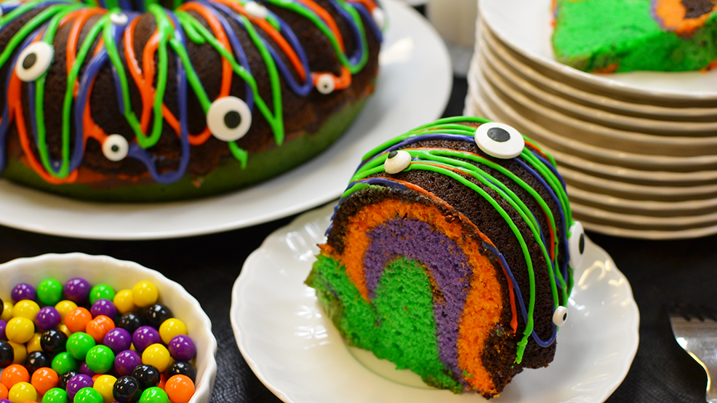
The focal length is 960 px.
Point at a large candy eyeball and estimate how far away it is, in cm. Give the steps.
Location: (499, 140)
Edges: (475, 132), (523, 148)
Apparent size = √((523 - 475)² + (148 - 132)²) = 51 px
Real size ≈ 1.9 cm
Depth = focal length · real size / apparent size = 960 · 1.9 / 51 = 35.8 cm
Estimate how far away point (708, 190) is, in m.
0.43
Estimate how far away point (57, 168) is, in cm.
43.9
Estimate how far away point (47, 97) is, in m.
0.43
